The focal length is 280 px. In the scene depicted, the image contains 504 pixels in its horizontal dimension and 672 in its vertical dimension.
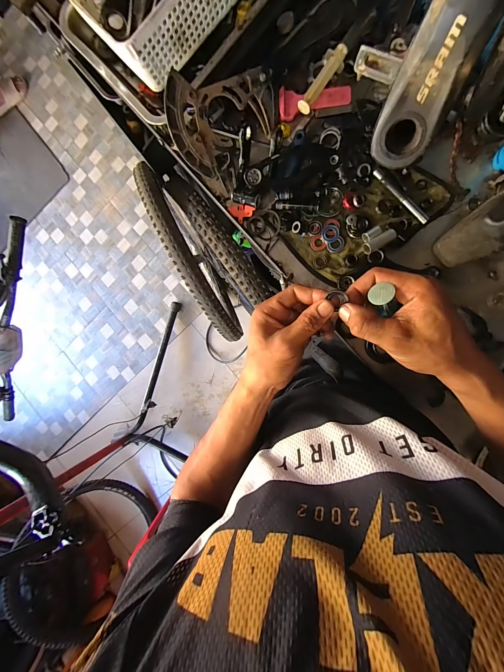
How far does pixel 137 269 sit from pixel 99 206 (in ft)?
1.284

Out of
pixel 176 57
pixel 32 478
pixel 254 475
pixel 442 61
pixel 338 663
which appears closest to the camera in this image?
pixel 338 663

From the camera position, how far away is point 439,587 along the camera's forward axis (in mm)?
154

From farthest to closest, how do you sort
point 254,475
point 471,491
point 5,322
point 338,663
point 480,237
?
point 5,322 → point 480,237 → point 254,475 → point 471,491 → point 338,663

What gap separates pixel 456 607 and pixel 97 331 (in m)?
1.717

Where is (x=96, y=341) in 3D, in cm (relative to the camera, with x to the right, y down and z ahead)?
(-87.6, 3.3, 155.3)

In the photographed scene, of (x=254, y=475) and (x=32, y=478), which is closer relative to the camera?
(x=254, y=475)

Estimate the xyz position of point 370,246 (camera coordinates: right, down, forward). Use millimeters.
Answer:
(200, -151, 464)

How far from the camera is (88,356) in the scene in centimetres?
155.8

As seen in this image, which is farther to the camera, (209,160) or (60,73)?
(60,73)

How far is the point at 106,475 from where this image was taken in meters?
1.401

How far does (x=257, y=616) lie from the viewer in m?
0.166

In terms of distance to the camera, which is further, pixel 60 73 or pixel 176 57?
pixel 60 73

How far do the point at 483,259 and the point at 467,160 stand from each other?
164 mm

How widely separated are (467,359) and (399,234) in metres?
0.316

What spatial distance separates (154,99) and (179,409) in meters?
1.307

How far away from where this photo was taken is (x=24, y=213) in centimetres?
152.6

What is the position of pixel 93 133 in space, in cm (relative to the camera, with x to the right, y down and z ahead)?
(-83.6, -106.9, 145.1)

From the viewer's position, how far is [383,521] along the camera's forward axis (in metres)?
0.200

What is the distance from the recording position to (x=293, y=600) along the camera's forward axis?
16.7 cm

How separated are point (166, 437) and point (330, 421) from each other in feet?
4.506

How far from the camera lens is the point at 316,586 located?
0.171 metres

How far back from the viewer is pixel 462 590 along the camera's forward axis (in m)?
0.151
